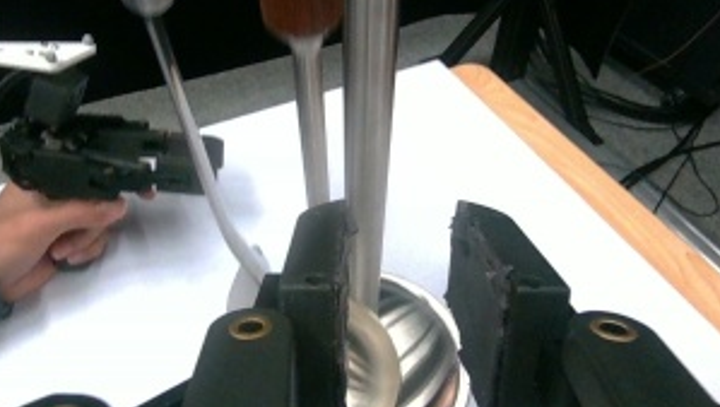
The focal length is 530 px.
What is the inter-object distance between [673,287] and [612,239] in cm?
5.6

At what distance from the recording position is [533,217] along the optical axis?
446 millimetres

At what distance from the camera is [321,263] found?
0.080 meters

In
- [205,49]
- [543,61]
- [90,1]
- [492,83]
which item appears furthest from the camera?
[543,61]

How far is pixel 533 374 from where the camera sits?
7.7 centimetres

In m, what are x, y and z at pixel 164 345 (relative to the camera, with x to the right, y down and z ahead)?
(-0.138, 0.101, 0.363)

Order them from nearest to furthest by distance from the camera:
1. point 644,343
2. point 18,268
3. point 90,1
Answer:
point 644,343 < point 18,268 < point 90,1

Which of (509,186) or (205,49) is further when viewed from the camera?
(205,49)

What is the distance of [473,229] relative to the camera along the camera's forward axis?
9.3 centimetres

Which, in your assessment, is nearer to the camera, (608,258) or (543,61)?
(608,258)

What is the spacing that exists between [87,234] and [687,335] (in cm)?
43.7

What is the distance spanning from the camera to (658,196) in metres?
1.327

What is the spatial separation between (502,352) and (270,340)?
0.113 feet

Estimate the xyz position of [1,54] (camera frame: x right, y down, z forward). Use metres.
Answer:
(-0.211, -0.088, 0.305)

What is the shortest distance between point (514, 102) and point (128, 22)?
0.954 meters

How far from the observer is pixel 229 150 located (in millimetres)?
496

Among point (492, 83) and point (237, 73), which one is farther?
point (237, 73)

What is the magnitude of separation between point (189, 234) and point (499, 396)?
38.6cm

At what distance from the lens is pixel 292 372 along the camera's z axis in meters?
0.063

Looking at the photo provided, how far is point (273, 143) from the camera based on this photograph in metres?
0.504

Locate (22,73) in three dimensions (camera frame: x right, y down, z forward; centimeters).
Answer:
(-23.4, -9.0, 35.9)

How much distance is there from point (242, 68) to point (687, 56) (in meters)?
1.217

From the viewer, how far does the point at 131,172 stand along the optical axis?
33.1cm
